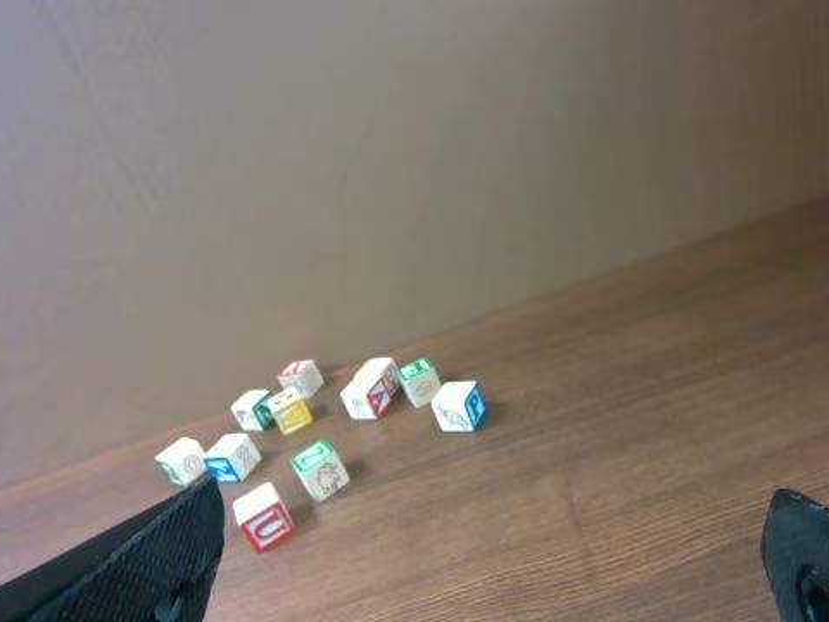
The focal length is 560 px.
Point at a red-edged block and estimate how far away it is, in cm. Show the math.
Position in the image: (263, 517)
Edge pixels: (248, 492), (278, 543)
Size in the image = sqrt((278 - 248)^2 + (543 - 492)^2) = 59 px
Physical size ≈ 4.3 cm
Depth = focal length * physical size / size in the image = 560 * 4.3 / 59 = 40.8 cm
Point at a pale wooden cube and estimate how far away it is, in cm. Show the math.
Position in the image: (316, 463)
Edge pixels: (308, 449), (335, 491)
Size in the image = sqrt((335 - 308)^2 + (491 - 449)^2) = 50 px
Physical size ≈ 3.9 cm
Depth = focal length * physical size / size in the image = 560 * 3.9 / 50 = 43.7 cm
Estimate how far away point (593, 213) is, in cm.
63.0
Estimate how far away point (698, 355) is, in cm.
45.5
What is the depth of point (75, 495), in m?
0.563
